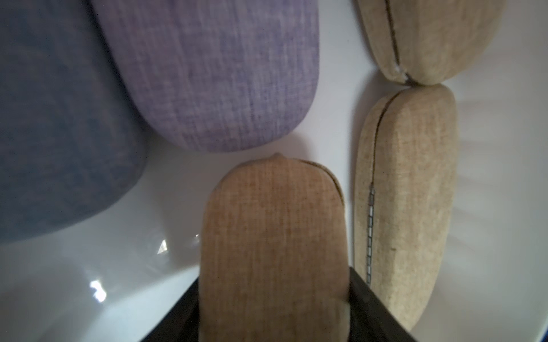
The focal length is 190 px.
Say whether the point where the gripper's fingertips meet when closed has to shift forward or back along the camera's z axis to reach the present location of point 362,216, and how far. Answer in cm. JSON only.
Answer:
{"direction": "forward", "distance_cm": 2.8}

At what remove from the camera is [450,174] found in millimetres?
107

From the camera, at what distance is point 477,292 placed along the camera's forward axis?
0.441 ft

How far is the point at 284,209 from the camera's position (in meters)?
0.070

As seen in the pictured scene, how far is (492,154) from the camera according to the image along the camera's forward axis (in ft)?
0.370

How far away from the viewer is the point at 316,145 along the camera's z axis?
10.6 centimetres

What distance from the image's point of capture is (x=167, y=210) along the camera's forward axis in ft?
0.297

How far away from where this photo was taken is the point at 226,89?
0.056 meters

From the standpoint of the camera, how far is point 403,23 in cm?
8.3

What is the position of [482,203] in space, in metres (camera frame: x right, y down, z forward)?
(0.132, 0.021, 0.122)

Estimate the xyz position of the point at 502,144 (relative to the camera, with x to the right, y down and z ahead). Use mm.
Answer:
(128, -13, 108)

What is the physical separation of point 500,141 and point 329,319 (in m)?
0.133

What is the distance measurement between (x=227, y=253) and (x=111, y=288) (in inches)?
2.70

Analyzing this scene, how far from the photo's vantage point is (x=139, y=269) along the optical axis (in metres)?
0.093

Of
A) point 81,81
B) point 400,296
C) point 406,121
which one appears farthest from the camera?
point 400,296

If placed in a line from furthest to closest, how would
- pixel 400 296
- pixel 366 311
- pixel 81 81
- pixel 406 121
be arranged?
pixel 400 296, pixel 406 121, pixel 366 311, pixel 81 81

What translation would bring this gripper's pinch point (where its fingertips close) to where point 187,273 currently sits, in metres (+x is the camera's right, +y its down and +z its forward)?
(-0.047, 0.002, 0.008)

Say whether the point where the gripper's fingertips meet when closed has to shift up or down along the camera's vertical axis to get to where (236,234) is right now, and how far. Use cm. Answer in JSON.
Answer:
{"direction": "up", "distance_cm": 2.9}

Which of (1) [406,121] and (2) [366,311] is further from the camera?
(1) [406,121]

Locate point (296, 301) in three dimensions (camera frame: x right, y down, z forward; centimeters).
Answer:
(0.7, 4.3, 6.6)

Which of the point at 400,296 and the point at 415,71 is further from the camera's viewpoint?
the point at 400,296

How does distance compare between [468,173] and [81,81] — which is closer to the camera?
[81,81]

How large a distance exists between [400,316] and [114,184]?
0.562 feet

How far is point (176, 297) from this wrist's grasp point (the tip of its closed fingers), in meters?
0.057

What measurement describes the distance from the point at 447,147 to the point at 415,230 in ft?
0.147

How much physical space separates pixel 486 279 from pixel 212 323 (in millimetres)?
177
